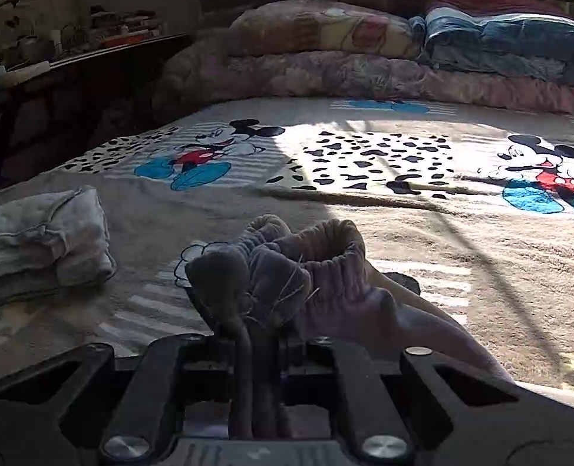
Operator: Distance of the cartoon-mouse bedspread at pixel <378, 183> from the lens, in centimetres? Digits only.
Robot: 60.0
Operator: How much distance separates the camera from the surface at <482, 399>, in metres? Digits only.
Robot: 0.074
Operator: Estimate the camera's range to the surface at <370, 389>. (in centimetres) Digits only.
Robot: 7.7
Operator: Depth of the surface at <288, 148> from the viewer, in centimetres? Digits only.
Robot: 77.9
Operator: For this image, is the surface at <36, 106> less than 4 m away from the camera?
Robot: Yep.
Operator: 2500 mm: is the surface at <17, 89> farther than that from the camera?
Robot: Nope.
